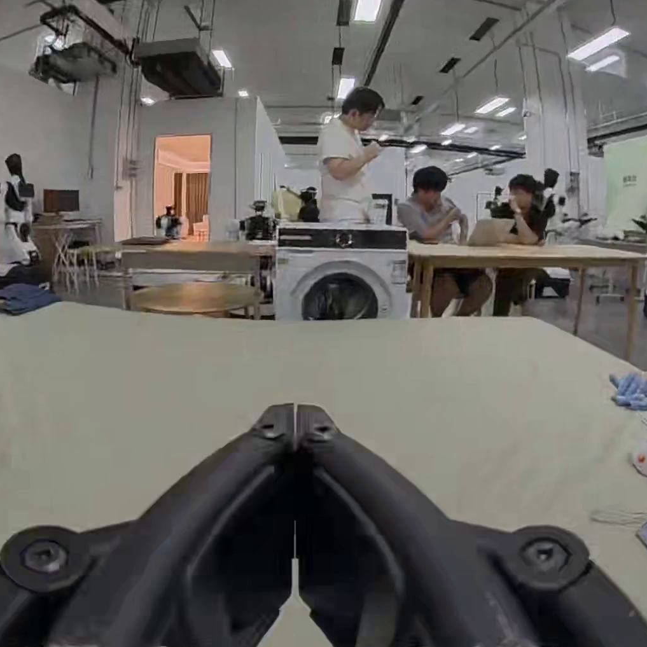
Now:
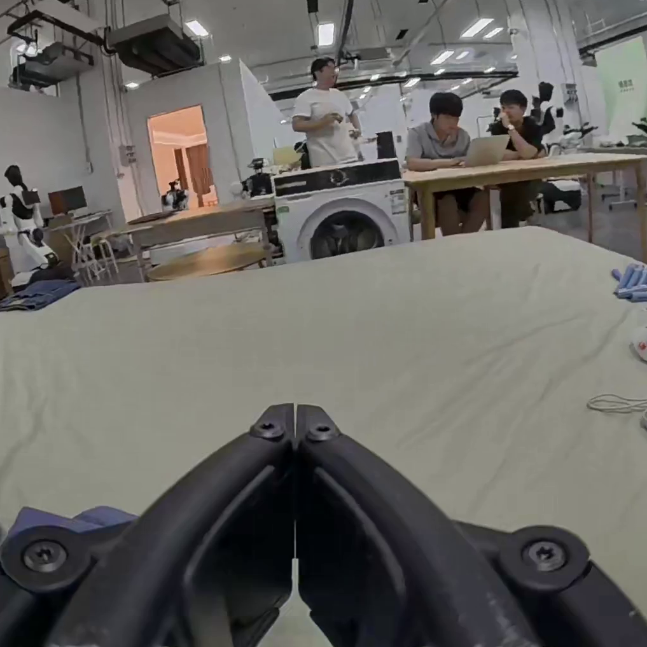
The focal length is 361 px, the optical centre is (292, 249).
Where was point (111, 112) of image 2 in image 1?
[122, 123]
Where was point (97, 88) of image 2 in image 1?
[113, 96]
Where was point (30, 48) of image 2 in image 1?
[58, 40]
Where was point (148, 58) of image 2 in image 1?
[169, 78]
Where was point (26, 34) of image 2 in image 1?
[57, 26]
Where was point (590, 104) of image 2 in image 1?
[591, 195]
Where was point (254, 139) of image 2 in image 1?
[258, 180]
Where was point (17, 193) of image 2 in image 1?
[13, 182]
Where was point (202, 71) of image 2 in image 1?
[219, 102]
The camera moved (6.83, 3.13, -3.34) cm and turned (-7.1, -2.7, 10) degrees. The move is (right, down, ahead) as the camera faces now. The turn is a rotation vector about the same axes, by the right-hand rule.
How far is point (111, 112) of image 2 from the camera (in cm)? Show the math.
Same point in image 1: (122, 123)
Lens distortion: too large to triangulate
Depth ≈ 577.5 cm
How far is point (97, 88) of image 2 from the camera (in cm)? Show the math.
Same point in image 1: (113, 96)
Lens distortion: too large to triangulate
Depth ≈ 552.1 cm
